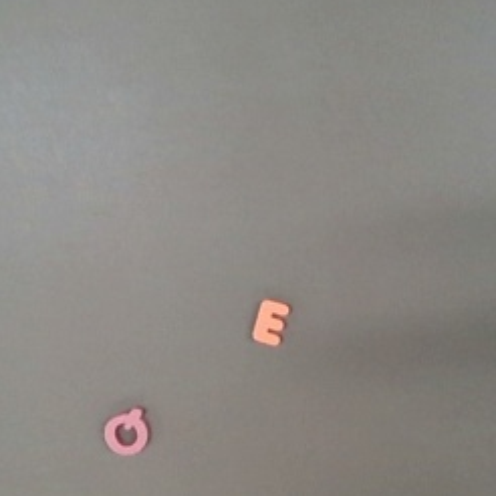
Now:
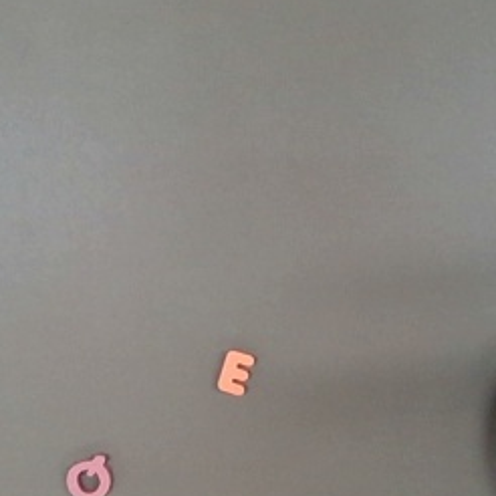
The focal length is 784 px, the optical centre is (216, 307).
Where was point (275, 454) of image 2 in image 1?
[313, 404]
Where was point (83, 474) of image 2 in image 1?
[121, 428]
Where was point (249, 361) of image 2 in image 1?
[283, 311]
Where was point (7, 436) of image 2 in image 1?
[43, 392]
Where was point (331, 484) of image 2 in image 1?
[372, 434]
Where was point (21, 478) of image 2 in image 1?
[59, 433]
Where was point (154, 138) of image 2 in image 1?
[179, 83]
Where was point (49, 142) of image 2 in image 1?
[72, 91]
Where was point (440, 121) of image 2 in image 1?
[480, 52]
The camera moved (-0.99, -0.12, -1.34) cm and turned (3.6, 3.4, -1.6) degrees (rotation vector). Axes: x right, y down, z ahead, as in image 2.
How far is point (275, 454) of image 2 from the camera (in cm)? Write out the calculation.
Same point in image 1: (313, 404)
Lens distortion: small
Corrected for the turn = (313, 404) rotated by (-3.6, -3.4, 1.6) degrees = (263, 456)
Parallax in x = 263 - 275 = -12 px
Pixels from centre = 263 - 216 = 47 px
Depth = (focal length * move right - pixels from centre * move ahead) / parallax = (784 * (-0.99) - 47 * (-1.34)) / (-12) = (-776.16 - (-62.98)) / (-12) = -713.18 / (-12) = 59.4 cm
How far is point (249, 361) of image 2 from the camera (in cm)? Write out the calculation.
Same point in image 1: (283, 311)
Lens distortion: small
Corrected for the turn = (283, 311) rotated by (-3.6, -3.4, 1.6) degrees = (236, 361)
Parallax in x = 236 - 249 = -13 px
Pixels from centre = 236 - 216 = 20 px
Depth = (focal length * move right - pixels from centre * move ahead) / parallax = (784 * (-0.99) - 20 * (-1.34)) / (-13) = (-776.16 - (-26.8)) / (-13) = -749.36 / (-13) = 57.6 cm
